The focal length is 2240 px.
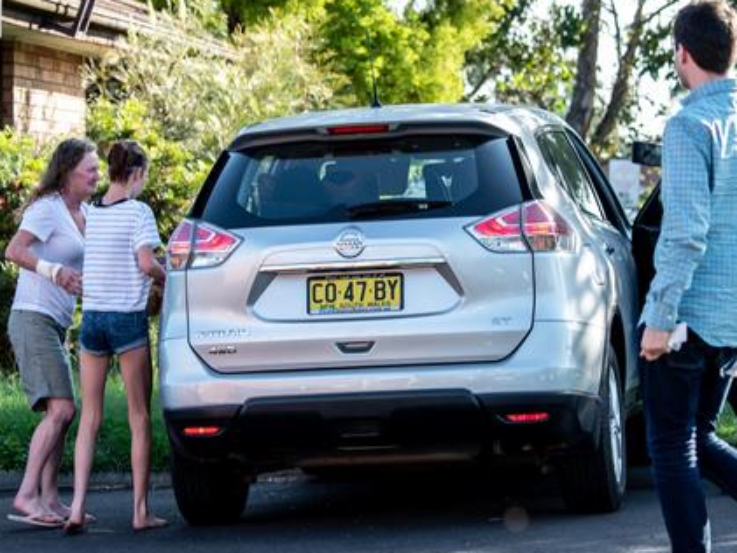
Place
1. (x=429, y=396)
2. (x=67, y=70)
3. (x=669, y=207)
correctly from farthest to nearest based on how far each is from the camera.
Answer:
(x=67, y=70)
(x=429, y=396)
(x=669, y=207)

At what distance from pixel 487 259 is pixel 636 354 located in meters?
1.70

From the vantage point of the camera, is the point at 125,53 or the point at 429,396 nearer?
the point at 429,396

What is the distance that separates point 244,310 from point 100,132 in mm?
12130

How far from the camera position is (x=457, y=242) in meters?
9.12

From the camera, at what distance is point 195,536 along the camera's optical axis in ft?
32.1

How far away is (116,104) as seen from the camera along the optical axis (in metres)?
22.9

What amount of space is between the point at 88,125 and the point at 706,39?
1490 cm

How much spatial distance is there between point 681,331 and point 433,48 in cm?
3438

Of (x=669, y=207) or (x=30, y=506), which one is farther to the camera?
(x=30, y=506)

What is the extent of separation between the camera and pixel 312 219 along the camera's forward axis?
932 centimetres

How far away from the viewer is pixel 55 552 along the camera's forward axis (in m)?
9.44

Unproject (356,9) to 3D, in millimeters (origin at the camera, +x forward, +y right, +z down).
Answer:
(38683, -212, -4620)

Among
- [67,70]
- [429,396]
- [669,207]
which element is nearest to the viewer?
[669,207]

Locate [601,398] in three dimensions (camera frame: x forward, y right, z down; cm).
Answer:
(943, 98, 51)

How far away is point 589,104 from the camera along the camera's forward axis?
157ft

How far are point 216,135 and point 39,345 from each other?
12.6 metres

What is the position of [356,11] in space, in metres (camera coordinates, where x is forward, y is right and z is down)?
(38.65, -0.21, -4.59)

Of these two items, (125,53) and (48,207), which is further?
(125,53)

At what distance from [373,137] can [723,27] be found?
2.66m

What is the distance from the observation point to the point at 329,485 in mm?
11932

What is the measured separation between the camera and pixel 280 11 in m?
35.1

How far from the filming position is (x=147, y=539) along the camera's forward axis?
971 cm
